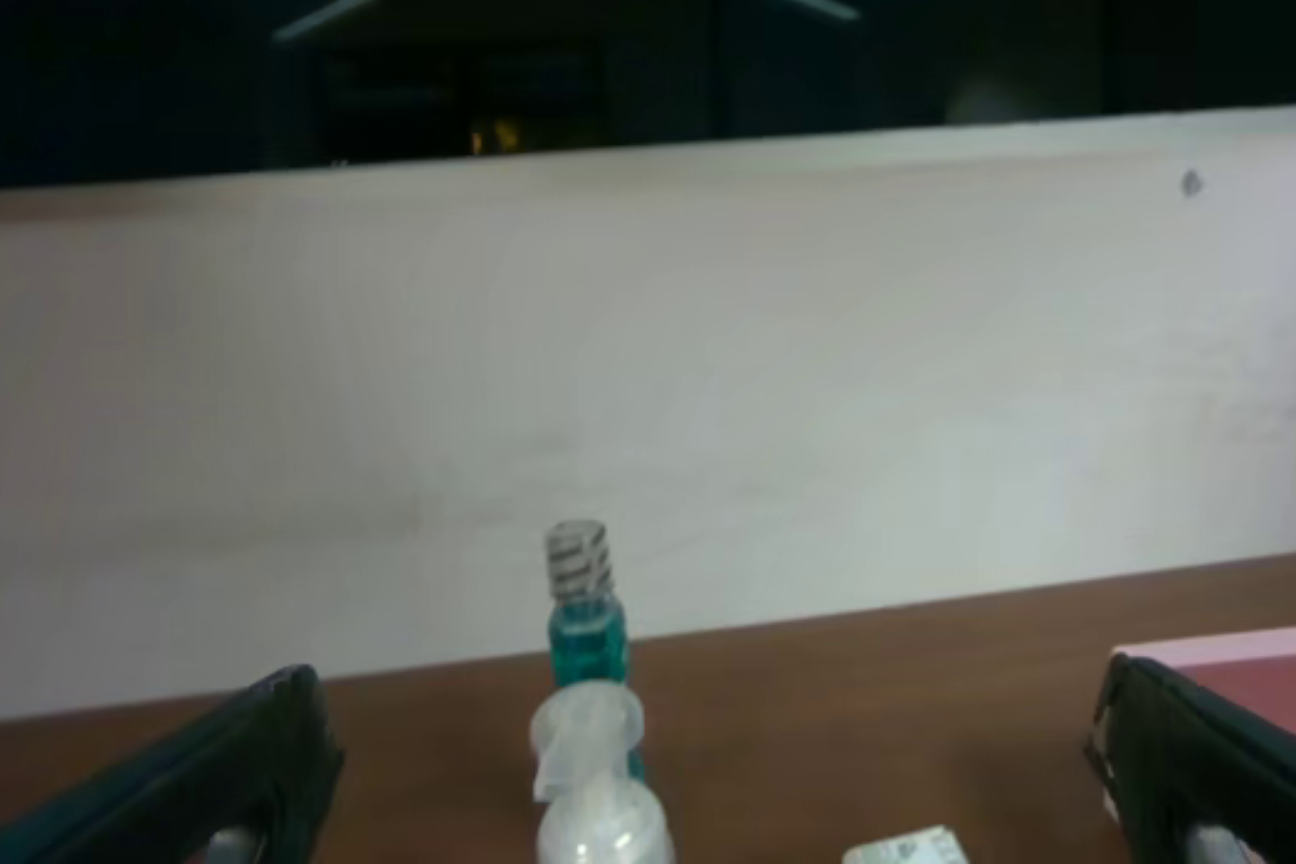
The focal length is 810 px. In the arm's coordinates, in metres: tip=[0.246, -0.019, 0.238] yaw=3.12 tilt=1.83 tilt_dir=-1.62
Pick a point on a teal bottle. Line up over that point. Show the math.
Teal bottle: at (586, 623)
Going straight down, the gripper lands: below the image
Error right in the image ≈ -0.072 m
Error up in the image ≈ 0.271 m
Image right, in the arm's axes = (cos(yaw), sin(yaw)) = (cos(3.12), sin(3.12)) = (-1.000, 0.022)
Image up, in the arm's axes = (-sin(yaw), cos(yaw)) = (-0.022, -1.000)
Move = error right * image right + error up * image up = -0.072 * (-1.000, 0.022) + 0.271 * (-0.022, -1.000) = (0.066, -0.273) m
New position = tip + move = (0.246, -0.019) + (0.066, -0.273) = (0.312, -0.292) m
Distance to move = sqrt(0.066^2 + (-0.273)^2) = 0.281 m
Lined up to begin with (within 0.02 m)? 0.281 >= 0.02, so no
